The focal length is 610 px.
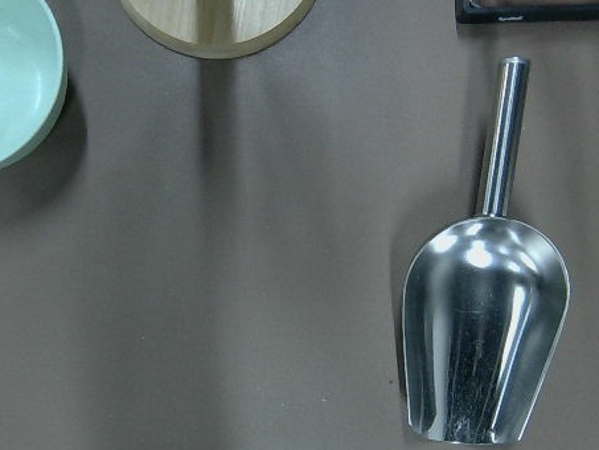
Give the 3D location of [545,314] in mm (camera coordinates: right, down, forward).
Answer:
(145, 53, 369)

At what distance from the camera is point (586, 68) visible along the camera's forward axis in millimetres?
425

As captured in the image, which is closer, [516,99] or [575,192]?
[516,99]

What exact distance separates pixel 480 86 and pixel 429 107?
37 mm

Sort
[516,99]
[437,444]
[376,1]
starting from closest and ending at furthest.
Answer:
[516,99] → [437,444] → [376,1]

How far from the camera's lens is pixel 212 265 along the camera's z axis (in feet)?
1.32

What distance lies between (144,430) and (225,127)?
8.17 inches

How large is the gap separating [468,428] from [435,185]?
15.6 centimetres

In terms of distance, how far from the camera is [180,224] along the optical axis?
1.326 feet

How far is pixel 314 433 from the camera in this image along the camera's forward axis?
0.39 meters

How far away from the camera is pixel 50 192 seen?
404mm

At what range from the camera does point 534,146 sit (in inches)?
16.44

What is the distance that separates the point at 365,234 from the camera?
0.41 metres

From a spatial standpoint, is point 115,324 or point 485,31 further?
point 485,31

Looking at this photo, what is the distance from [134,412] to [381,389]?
0.16 meters

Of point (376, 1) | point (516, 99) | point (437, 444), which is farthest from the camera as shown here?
point (376, 1)

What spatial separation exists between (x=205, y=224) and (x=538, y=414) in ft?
0.82

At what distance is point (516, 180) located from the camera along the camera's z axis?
41.5 centimetres

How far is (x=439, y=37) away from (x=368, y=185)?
112mm

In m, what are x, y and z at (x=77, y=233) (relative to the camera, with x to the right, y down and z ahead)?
(-0.149, 0.006, 0.401)

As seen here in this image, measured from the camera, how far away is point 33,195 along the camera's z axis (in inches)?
15.87

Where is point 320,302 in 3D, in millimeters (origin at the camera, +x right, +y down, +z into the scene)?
(14, 51, 402)

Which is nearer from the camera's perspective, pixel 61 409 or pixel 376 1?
pixel 61 409
